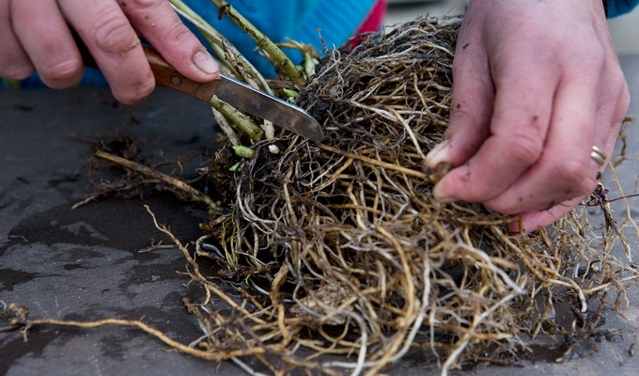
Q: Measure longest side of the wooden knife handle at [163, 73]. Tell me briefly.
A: About 0.10m.
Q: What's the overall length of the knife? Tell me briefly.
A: Estimated 0.17m.
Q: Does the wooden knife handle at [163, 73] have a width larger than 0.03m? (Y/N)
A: N.
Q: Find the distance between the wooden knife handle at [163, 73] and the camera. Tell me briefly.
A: 0.43m or so.
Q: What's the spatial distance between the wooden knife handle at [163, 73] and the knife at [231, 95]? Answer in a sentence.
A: I'd say 0.05m.
